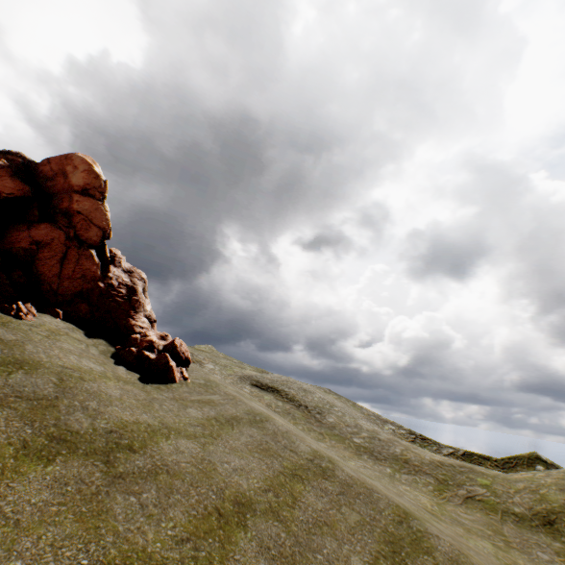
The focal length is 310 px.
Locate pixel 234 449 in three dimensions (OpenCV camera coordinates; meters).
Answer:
(-1.54, 5.37, 9.77)

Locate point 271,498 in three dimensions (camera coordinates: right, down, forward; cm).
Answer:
(-31, 580, 817)

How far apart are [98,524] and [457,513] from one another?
69.2ft

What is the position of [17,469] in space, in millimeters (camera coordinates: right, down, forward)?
(-5008, 3545, 5713)

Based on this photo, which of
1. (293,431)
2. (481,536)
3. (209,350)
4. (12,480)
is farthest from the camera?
(209,350)

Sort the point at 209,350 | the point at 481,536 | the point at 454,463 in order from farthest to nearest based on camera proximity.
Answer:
the point at 209,350 > the point at 454,463 > the point at 481,536

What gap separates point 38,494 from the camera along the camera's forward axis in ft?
17.9

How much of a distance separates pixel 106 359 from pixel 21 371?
4.26 meters

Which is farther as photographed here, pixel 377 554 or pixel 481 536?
pixel 481 536

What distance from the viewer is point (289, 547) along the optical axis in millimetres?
6830

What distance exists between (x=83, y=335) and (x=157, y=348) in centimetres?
311

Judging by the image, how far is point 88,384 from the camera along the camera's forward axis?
9.20 meters

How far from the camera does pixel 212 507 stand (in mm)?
6972

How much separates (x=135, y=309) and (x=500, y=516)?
2573 cm

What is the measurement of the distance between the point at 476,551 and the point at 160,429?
12294 mm

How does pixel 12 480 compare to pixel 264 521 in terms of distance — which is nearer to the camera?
pixel 12 480

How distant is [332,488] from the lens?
9.67 m

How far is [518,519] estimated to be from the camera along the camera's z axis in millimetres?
19405

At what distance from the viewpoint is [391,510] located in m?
9.57

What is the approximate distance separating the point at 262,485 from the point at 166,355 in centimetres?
688

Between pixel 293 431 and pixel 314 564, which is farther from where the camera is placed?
pixel 293 431

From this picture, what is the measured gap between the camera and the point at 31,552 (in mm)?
4548

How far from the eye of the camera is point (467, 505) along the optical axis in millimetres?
20378
